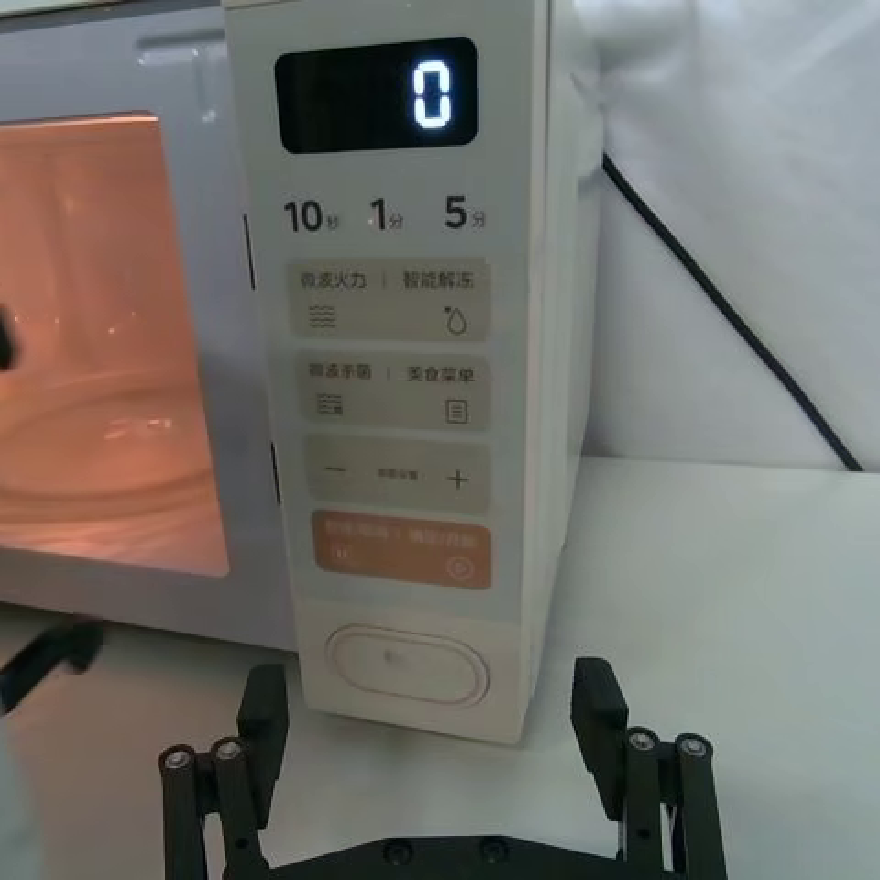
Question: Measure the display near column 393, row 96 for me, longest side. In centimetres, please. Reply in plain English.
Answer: Lengthwise, the display near column 393, row 96 comes in at around 5.2 centimetres.

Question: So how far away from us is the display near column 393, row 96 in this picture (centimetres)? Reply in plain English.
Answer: The display near column 393, row 96 lies at roughly 17.9 centimetres from the camera.

